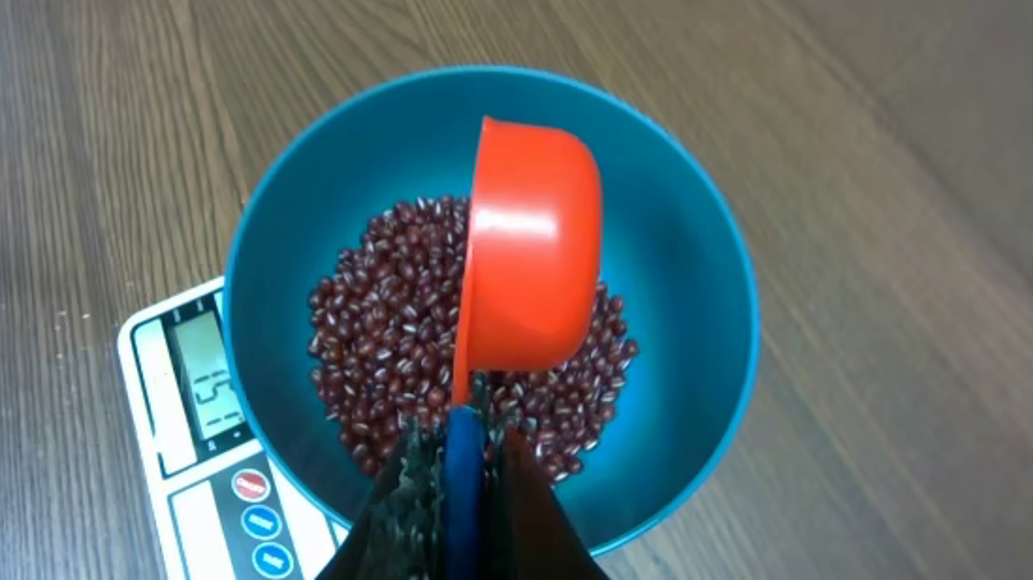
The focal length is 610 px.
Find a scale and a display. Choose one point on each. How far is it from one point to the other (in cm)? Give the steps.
Scale: at (243, 530), depth ≈ 22.9 cm
Display: at (196, 334), depth ≈ 26.1 cm
Gap in the image plane ≈ 7.6 cm
Depth gap = 26.1 - 22.9 = 3.2 cm
Distance = √(gap in the image plane² + depth gap²) = √(7.6² + 3.2²) = 8.2 cm
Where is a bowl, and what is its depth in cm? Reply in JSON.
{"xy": [384, 153], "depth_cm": 24.3}
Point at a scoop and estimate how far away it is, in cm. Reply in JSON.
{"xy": [531, 270], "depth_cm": 12.9}
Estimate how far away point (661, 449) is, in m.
0.202
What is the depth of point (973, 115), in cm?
32.7
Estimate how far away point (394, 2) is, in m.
0.381
